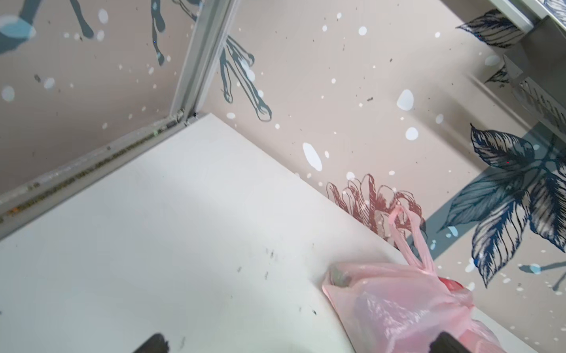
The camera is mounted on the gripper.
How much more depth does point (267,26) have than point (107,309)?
That's about 0.232 metres.
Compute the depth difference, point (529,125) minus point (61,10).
Point (529,125) is farther by 0.162 metres.
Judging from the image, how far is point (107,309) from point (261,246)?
Roughly 0.198 metres.
